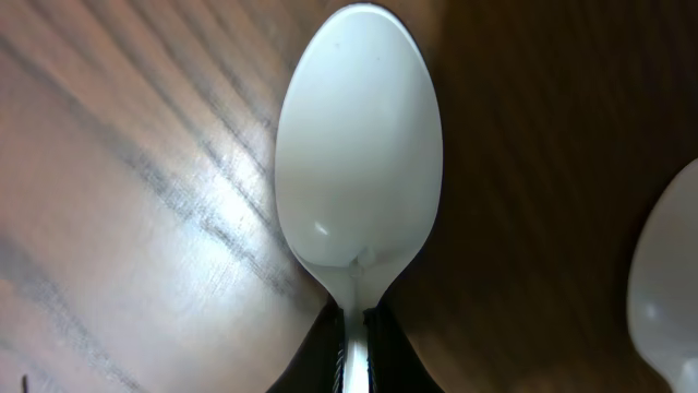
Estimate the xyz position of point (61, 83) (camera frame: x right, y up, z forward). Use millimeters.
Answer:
(-62, 24, 75)

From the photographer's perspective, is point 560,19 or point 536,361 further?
point 536,361

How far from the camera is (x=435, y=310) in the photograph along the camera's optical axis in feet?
0.31

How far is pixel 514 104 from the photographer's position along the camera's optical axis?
7.6 centimetres

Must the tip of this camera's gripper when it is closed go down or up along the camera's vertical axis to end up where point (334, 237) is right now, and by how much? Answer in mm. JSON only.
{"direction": "up", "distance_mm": 24}

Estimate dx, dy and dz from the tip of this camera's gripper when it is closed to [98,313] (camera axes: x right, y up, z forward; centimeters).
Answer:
(-6.9, 0.2, 0.1)

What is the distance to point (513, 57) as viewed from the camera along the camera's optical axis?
0.07 m

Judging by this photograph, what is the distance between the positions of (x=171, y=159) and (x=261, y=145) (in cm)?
2.1

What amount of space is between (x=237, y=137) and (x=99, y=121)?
0.03m

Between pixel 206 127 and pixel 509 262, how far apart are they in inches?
3.15

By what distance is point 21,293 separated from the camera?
0.09 m

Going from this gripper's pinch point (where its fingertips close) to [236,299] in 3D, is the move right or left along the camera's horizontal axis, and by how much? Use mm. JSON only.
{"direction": "left", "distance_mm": 30}

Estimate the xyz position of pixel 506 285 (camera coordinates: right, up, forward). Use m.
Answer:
(0.040, -0.023, 0.092)

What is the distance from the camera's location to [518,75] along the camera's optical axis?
74 millimetres

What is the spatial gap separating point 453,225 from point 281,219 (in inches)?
1.63

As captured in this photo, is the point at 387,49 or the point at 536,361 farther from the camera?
the point at 536,361

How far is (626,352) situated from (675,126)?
0.06 m

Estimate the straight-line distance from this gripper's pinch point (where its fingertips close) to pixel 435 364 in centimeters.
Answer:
3.0

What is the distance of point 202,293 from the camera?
0.09 m

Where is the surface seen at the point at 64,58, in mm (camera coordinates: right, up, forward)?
(-60, 29, 73)

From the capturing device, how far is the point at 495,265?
9.0 cm

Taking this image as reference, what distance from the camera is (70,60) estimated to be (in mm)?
73

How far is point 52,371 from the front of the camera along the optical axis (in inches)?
4.08

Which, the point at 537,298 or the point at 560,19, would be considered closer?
the point at 560,19

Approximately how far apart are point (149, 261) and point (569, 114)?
0.348 feet
